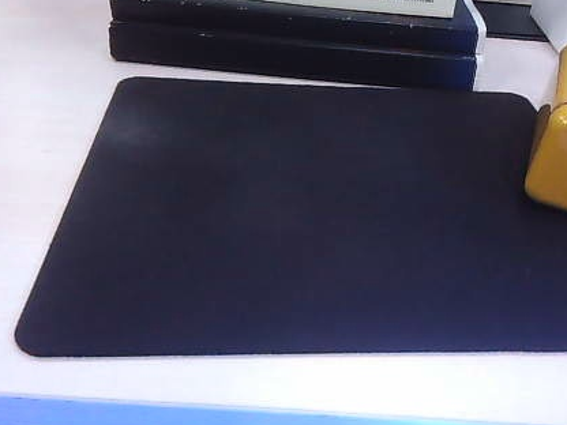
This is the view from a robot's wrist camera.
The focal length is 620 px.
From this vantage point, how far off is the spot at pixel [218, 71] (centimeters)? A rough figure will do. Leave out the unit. 51
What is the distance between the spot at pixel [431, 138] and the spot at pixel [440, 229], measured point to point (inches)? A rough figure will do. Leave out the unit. 4
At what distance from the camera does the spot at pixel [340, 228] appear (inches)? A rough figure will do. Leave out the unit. 13
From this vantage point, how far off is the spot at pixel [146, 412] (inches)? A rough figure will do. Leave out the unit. 10
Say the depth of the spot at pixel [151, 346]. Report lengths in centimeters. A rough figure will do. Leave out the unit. 27
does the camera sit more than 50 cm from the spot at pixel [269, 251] No
